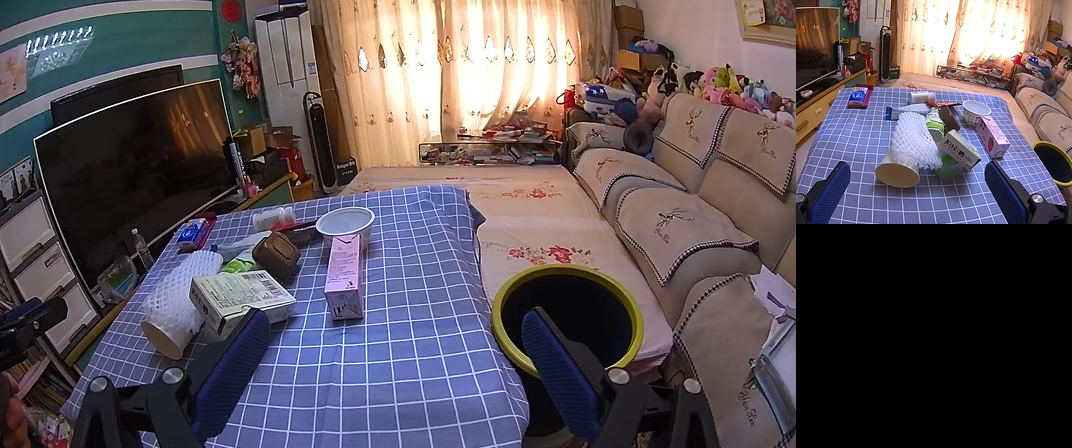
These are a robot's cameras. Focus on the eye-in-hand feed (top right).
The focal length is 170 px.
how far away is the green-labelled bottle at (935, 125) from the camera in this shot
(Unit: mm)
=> 382 millimeters.
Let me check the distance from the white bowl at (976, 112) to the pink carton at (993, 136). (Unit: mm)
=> 139 millimeters.
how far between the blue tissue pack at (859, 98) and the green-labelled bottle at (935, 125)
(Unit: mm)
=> 284 millimeters.
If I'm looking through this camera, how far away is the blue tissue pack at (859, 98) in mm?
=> 501 millimeters.
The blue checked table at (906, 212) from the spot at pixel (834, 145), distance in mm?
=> 238 millimeters.
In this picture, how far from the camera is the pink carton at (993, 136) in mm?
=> 391 millimeters.
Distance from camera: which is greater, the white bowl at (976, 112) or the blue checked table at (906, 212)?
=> The white bowl.
